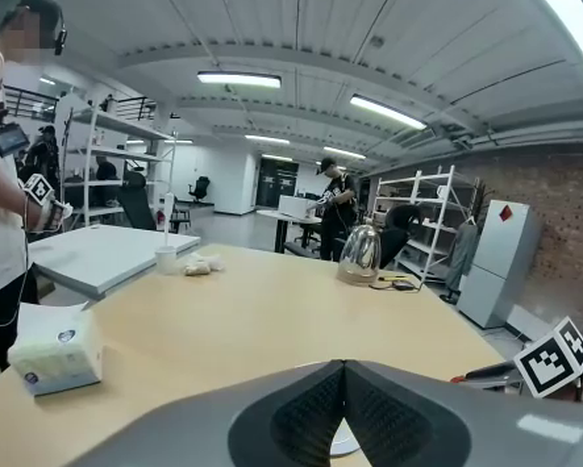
(1) Is the spot at pixel column 253, row 126 at less than 3 metres from the camera? Reply YES or NO.
Solution: NO
(2) How far does the camera sit from the spot at pixel column 353, row 158, in m?
Solution: 4.87
(3) Tell me if the spot at pixel column 427, row 103 is beyond 4 metres from the camera. Reply YES or NO.
Solution: NO
(4) How far do you reckon the spot at pixel column 217, row 328 is from the spot at pixel column 427, row 103, in m?
Solution: 3.25
(5) Let me know whether the spot at pixel column 365, row 88 is farther from the camera than 5 metres. Reply YES or NO.
Solution: NO
(6) If you measured straight from the spot at pixel column 298, row 96 to the spot at pixel column 387, row 138 with a ruler, what would you get, in m?
Solution: 2.06
(7) Give the depth of the spot at pixel column 217, row 328 relative to the camera. (Unit: m)
Solution: 0.37
(8) What's the depth of the spot at pixel column 387, row 138 in this frame, in m?
Solution: 3.89
